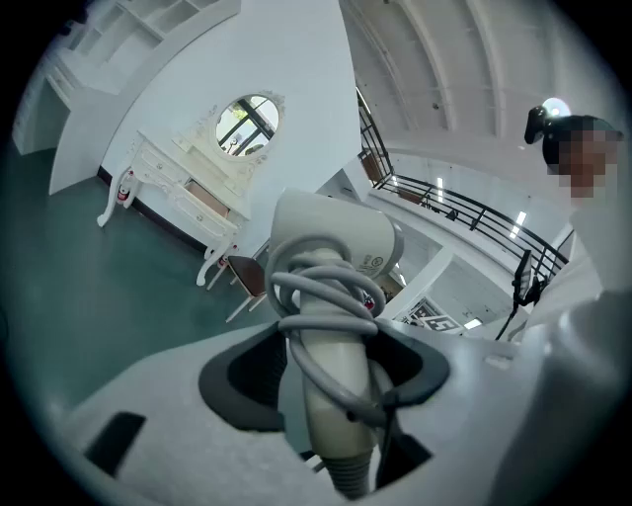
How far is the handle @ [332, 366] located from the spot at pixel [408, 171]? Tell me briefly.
My estimate is 4.68 metres.
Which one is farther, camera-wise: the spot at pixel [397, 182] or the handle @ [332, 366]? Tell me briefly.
That would be the spot at pixel [397, 182].
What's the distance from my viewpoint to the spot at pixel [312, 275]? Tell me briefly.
I'd say 0.08 metres.
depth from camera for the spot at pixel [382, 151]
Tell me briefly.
3.20 metres.
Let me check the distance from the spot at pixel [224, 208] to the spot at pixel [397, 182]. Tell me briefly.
About 3.91 metres, straight-line.
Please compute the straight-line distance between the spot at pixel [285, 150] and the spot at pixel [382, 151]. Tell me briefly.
3.20 metres or so.
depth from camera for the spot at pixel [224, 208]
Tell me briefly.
Its depth is about 0.90 metres.
